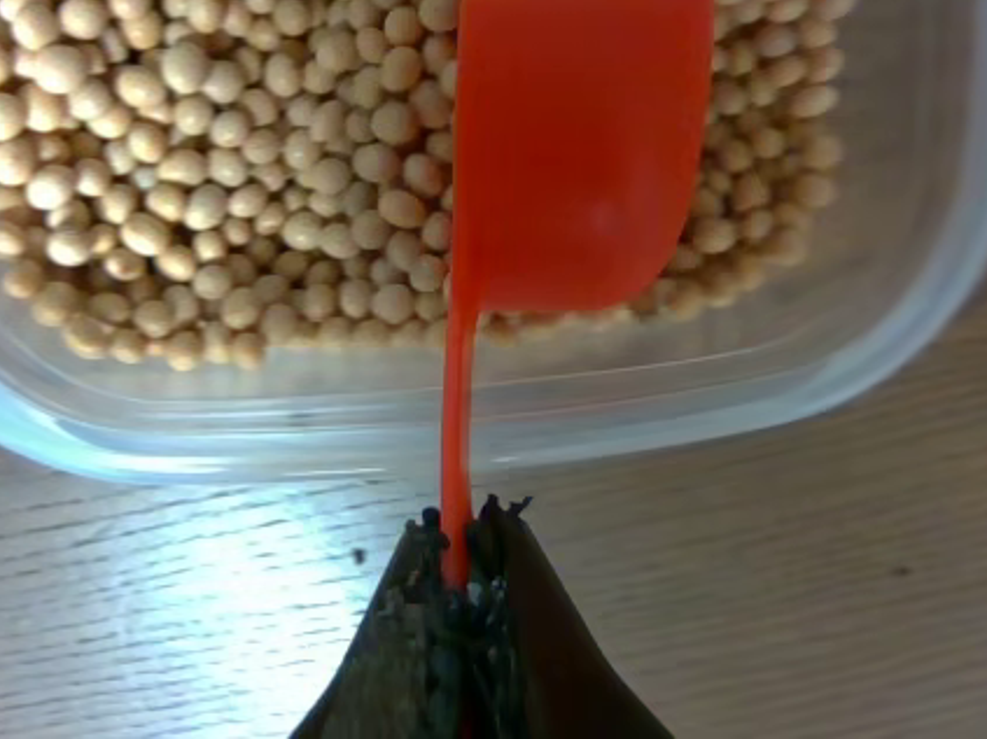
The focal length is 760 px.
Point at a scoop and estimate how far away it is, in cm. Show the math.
Pixel: (584, 19)
Edge pixels: (453, 237), (672, 247)
Size in the image = sqrt((672 - 453)^2 + (247 - 237)^2) = 219 px
Real size ≈ 2.8 cm
Distance = focal length * real size / size in the image = 760 * 2.8 / 219 = 9.7 cm
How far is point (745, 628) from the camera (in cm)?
20.7
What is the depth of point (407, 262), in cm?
12.4
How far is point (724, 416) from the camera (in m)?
0.114
